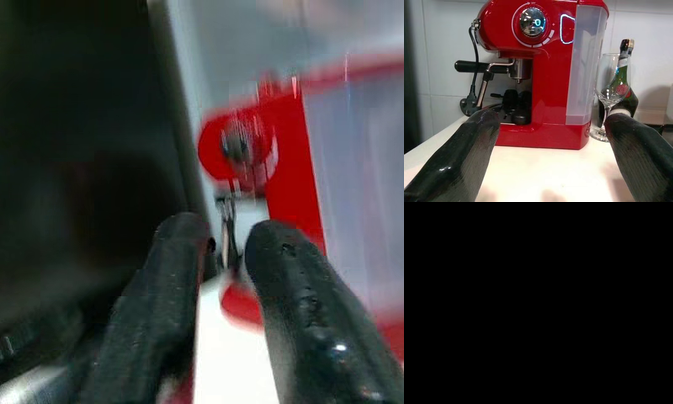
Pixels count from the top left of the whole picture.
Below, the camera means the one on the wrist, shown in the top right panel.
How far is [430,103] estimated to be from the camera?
21.55 inches

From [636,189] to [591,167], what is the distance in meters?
0.225

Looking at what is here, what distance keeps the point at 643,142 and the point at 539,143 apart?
0.281 metres

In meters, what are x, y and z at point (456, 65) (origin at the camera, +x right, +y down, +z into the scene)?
(-0.190, -0.081, 0.386)

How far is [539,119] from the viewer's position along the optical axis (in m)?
0.335

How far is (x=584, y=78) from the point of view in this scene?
32.3 centimetres

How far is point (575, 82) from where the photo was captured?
318mm

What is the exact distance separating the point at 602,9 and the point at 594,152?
0.265 metres

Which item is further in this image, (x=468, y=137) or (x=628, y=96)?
(x=628, y=96)

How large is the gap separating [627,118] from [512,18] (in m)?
0.265

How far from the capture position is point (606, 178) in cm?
25.5

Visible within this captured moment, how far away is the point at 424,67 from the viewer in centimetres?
52.5

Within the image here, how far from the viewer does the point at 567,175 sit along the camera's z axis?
0.254 m

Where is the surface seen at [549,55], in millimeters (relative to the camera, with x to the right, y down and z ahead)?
(16, -81, 306)

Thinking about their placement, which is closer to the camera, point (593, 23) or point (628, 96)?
point (593, 23)

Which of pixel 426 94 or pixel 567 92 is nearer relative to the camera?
pixel 567 92

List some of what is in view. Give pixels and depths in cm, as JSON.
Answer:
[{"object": "red coffee machine", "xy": [547, 71], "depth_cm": 31.3}]

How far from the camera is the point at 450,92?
53.9 centimetres
